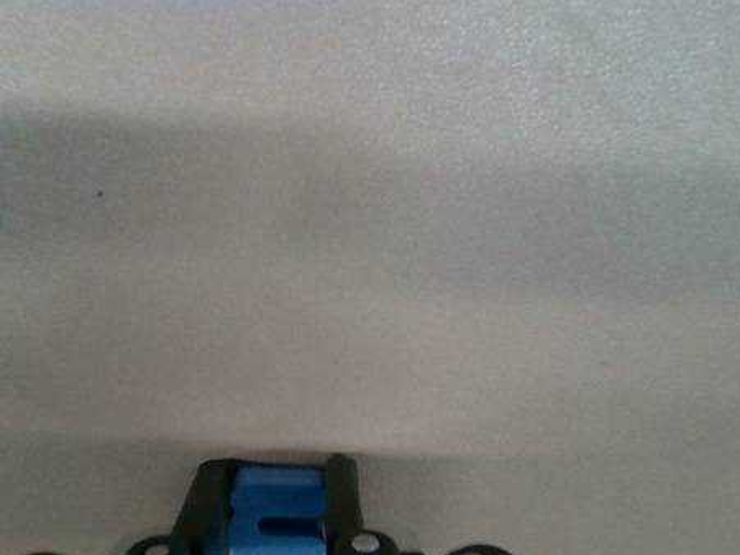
Query: I wonder if the spot at pixel (507, 522) is further away from the camera than the spot at pixel (145, 171). (Y/N)
Result: Y.
Query: How far is the matt blue letter near (276, 552) from me, looking through this camera? Don't use digits.
Result: Six inches.
Query: Kindly provide the distance between the matt blue letter near (276, 552) and the spot at pixel (673, 240). Don't use digits.
Result: Five inches.
Query: So is the spot at pixel (28, 243) further from the camera than 10 inches, would you say? (Y/N)
Result: N.
Query: Based on this photo, what's the distance between the spot at pixel (507, 522) and the spot at pixel (145, 171)? Don't use digits.
Result: Five inches.
Query: How far into the scene is the spot at pixel (89, 260), counting from the camera? Don't use digits.
Result: Five inches.
Query: the depth at the spot at pixel (673, 240)? Don't use digits.
Result: Six inches.
Query: Estimate the distance between the camera and the spot at pixel (328, 219). Don't use digits.
Result: Six inches.
